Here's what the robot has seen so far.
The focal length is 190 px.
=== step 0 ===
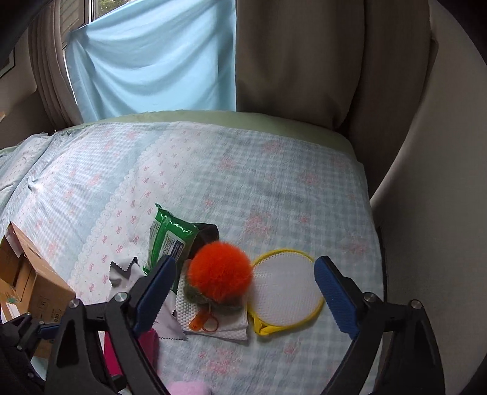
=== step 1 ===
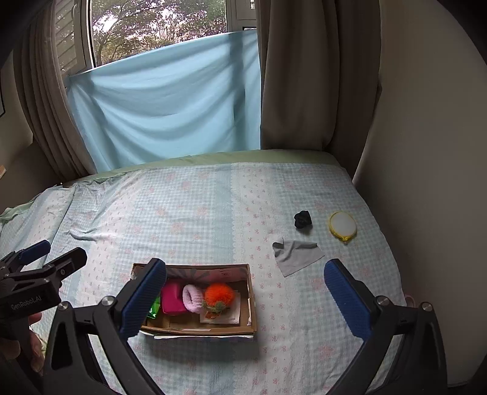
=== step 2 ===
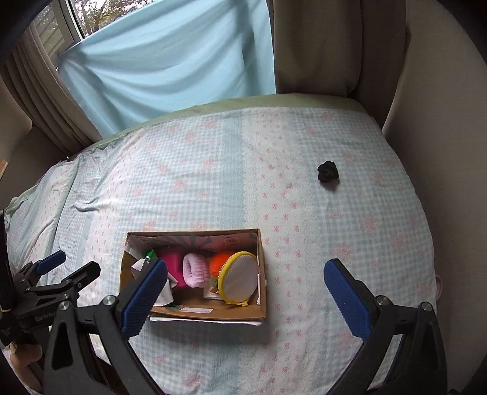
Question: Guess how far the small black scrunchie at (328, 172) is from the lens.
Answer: 454mm.

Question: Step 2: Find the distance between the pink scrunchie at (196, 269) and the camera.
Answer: 381mm.

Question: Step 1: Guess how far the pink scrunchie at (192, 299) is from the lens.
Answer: 423mm.

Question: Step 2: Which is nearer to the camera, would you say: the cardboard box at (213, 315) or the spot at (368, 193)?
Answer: The cardboard box at (213, 315).

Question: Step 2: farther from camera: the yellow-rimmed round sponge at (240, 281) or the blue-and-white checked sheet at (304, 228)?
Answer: The blue-and-white checked sheet.

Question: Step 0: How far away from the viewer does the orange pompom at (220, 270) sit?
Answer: 186mm.

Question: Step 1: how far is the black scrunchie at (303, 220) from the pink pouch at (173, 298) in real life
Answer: 466mm.

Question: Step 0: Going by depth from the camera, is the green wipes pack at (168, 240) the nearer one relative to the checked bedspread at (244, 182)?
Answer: Yep.

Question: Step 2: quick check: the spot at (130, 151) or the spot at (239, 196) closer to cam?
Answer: The spot at (239, 196).

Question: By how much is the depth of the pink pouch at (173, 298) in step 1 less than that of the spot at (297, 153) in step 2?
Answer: 119mm.

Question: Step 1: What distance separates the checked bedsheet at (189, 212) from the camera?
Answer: 683mm.

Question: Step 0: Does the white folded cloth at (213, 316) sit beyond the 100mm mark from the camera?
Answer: Yep.

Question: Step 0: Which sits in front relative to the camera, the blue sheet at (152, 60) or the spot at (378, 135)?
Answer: The spot at (378, 135).

